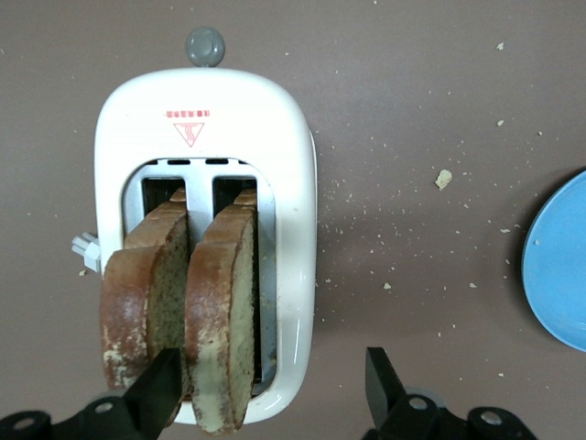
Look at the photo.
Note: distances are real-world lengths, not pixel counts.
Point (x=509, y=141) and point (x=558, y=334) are 20 cm apart.
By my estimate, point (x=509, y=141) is 34 cm from the camera.
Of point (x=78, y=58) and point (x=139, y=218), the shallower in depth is point (x=139, y=218).
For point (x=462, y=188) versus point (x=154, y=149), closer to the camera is point (x=154, y=149).
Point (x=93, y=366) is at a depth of 40 cm.
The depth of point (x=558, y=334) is 35 cm.
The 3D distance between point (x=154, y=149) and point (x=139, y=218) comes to 4 cm.
